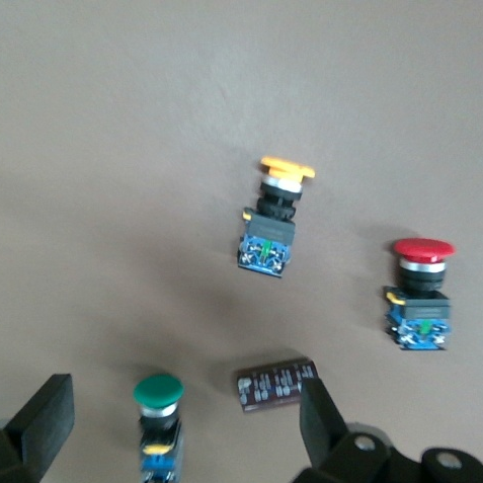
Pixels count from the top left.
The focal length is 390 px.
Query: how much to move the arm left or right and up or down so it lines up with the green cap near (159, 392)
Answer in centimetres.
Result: Just 3.1 cm left and 6.8 cm down.
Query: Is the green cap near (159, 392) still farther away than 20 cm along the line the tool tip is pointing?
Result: no
